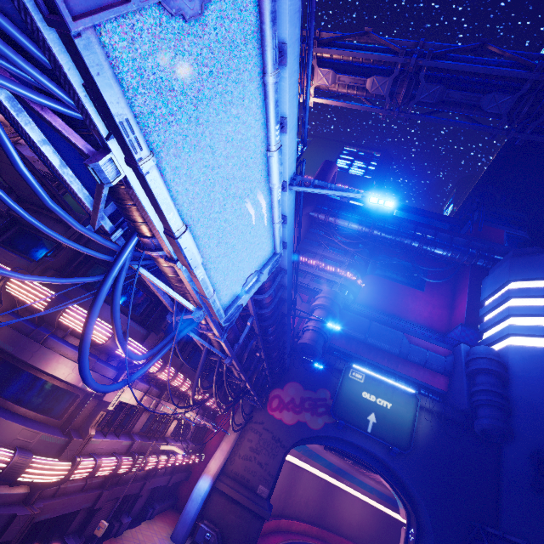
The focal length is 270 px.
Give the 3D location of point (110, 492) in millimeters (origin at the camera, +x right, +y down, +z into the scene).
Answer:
(-8536, 11689, 14414)

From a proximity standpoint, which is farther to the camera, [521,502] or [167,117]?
[521,502]

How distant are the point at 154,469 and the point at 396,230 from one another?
146ft

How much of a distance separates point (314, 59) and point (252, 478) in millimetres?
31429

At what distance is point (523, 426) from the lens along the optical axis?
24531 mm

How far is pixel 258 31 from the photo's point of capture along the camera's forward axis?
4145mm

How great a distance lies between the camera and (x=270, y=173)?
6223mm

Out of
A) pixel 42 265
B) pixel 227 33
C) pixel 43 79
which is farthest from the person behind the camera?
pixel 42 265

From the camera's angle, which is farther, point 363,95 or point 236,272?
point 363,95

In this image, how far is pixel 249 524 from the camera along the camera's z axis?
22.6 meters

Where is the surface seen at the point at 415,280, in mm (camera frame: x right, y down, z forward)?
(24929, 1406, 47344)

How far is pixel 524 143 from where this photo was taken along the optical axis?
52625 millimetres

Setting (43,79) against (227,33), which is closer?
(43,79)

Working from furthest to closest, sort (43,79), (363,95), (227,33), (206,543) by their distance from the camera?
1. (206,543)
2. (363,95)
3. (227,33)
4. (43,79)

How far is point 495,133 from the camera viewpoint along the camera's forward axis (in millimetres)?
12383

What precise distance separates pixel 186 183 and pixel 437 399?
3534 cm

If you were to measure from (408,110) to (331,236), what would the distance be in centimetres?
3987

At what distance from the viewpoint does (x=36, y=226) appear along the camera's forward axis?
463 cm

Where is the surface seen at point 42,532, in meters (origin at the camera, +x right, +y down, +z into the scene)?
(-10.04, 11.38, 11.88)

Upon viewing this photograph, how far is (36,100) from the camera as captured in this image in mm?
3318

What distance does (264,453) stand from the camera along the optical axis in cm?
2561

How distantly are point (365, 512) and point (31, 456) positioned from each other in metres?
62.1

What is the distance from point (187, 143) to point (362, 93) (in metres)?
13.6
